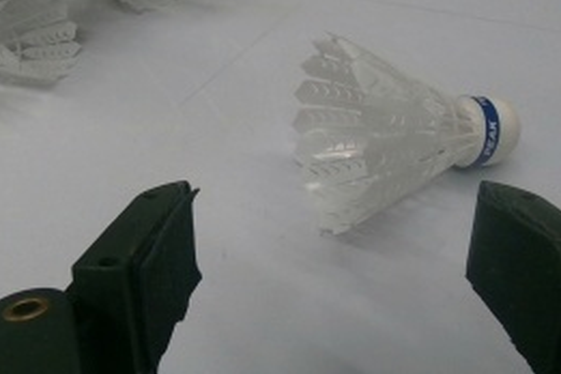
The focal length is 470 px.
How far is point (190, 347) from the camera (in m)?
0.14
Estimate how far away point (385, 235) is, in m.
0.16
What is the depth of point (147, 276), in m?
0.07
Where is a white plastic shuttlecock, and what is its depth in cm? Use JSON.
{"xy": [385, 132], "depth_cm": 13.7}
